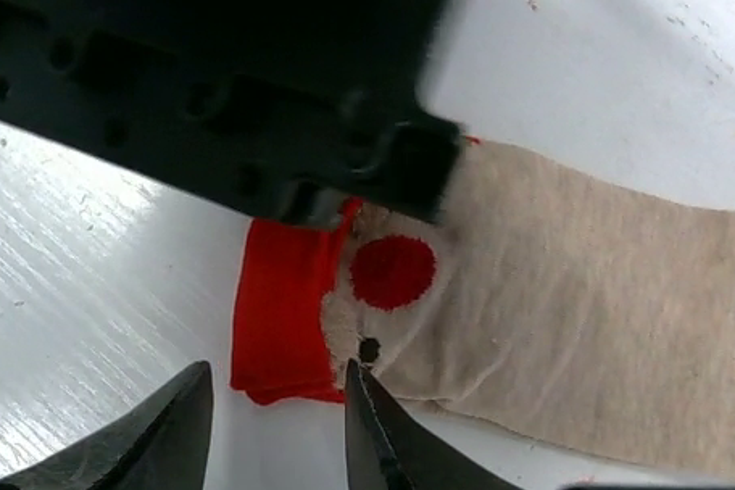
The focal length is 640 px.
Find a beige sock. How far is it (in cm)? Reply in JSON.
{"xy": [598, 318], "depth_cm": 18.6}
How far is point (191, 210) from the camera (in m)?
0.180
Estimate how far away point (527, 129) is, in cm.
19.4
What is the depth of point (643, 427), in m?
0.185
